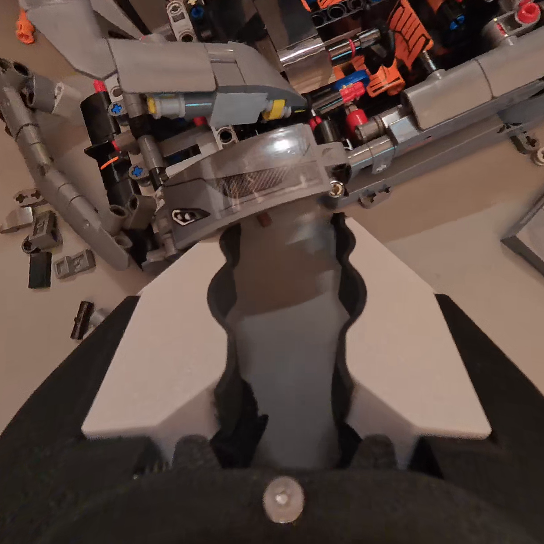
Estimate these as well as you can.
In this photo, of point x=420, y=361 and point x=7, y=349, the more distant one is point x=7, y=349.
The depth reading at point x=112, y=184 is 5 inches.
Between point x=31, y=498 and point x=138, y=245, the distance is 4 inches.
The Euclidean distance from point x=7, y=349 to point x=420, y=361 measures 7 inches.
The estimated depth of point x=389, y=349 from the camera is 3 inches.
